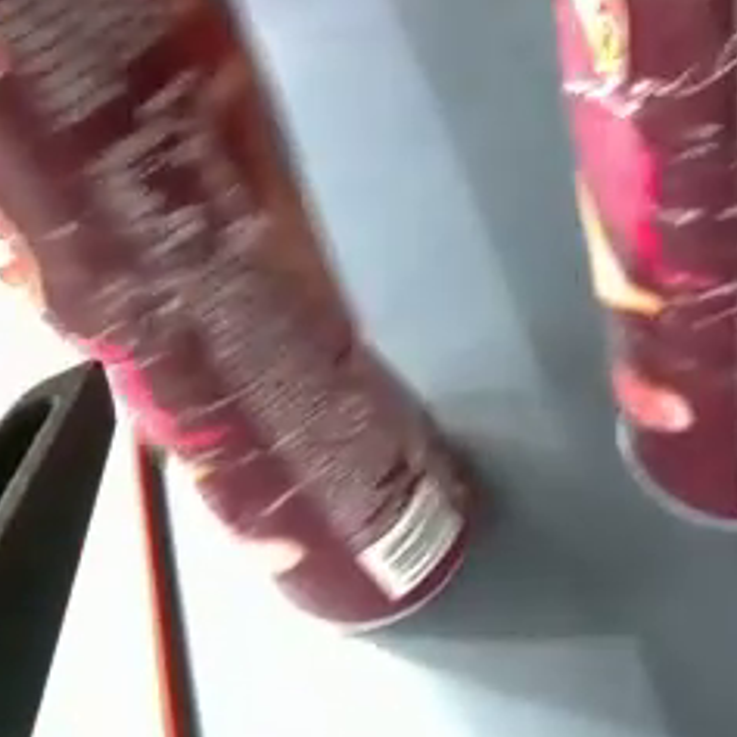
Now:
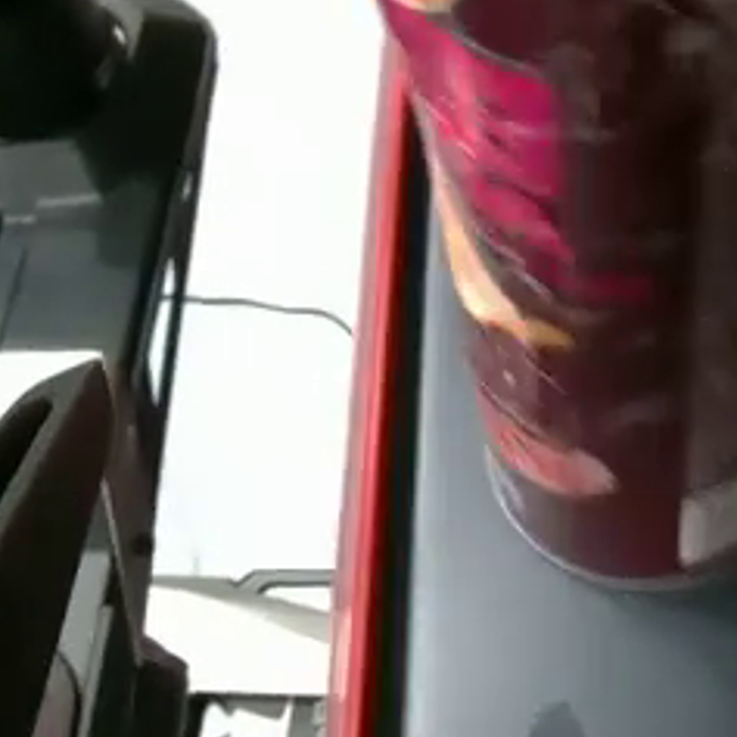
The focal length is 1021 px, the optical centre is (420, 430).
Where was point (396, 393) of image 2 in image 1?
[153, 505]
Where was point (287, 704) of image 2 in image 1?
out of view
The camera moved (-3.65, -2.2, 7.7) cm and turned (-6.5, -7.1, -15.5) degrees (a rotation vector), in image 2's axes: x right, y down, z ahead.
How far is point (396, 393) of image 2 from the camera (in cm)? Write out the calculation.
Same point in image 1: (153, 505)
Lens distortion: small
Without the rotation = (153, 505) rotated by (6.5, 7.1, 15.5) degrees = (288, 334)
Disparity in x = 288 − 396 = -108 px
Pixels from centre = 288 − 420 = -132 px
Depth = (focal length × move right − pixels from centre × move ahead) / disparity = (1021 × (-3.65) − (-132) × 7.7) / (-108) = (-3726.65 − (-1016.4)) / (-108) = -2710.25 / (-108) = 25.1 cm
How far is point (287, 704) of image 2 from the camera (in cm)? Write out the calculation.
Same point in image 1: out of view, so can't triangulate
Estimated depth ≈ 97.9 cm
